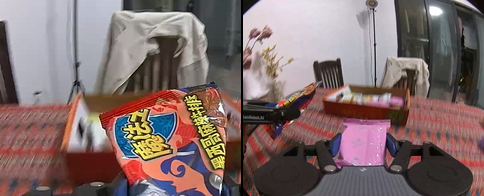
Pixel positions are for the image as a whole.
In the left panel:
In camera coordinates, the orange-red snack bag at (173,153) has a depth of 0.12 m.
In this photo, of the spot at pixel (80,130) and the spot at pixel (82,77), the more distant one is the spot at pixel (82,77).
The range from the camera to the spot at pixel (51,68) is 1.95 m.
